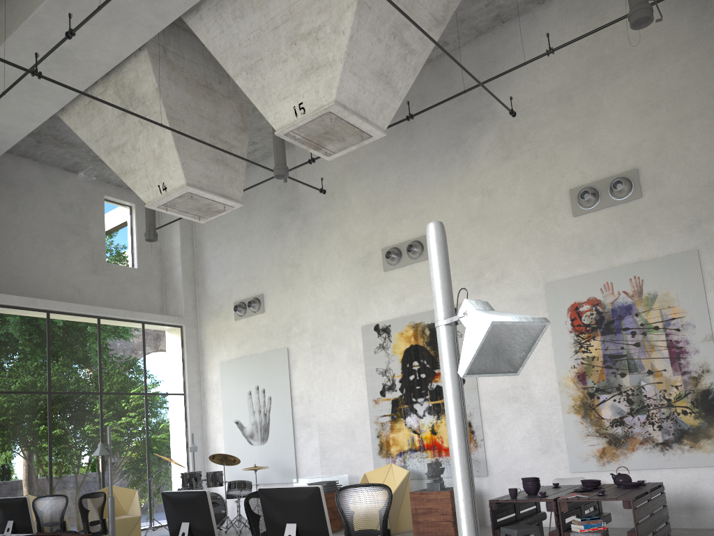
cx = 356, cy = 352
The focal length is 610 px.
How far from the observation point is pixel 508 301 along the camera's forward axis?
10340 mm

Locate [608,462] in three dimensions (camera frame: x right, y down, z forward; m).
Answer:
(3.77, 1.64, 9.19)

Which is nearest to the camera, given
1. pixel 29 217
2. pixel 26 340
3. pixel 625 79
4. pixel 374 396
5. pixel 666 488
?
pixel 666 488

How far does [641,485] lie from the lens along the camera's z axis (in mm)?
7245

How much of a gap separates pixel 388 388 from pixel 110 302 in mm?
7618

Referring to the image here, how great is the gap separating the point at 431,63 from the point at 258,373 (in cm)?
761

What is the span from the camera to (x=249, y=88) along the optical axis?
8.65 metres

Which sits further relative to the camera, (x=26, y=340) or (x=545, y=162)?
(x=26, y=340)

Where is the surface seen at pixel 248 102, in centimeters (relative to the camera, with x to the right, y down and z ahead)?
(-197, -454, 1111)

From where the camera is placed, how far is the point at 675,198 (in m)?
8.88

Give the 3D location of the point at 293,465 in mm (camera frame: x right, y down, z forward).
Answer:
(-1420, 2488, 13632)

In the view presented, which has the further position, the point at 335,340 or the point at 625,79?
the point at 335,340

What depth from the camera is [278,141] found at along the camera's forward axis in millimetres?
9156

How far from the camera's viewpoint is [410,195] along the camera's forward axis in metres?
11.7

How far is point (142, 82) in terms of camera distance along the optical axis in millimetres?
9659

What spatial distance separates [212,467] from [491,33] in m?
11.3

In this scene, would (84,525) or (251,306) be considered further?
(251,306)

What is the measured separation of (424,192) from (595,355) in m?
4.40

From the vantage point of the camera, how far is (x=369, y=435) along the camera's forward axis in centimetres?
1191

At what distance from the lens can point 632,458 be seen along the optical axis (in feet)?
29.5

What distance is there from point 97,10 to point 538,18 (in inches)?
278

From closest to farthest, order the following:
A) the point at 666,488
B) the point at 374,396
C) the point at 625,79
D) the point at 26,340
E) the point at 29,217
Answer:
1. the point at 666,488
2. the point at 625,79
3. the point at 374,396
4. the point at 29,217
5. the point at 26,340

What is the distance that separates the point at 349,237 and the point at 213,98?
3.68m
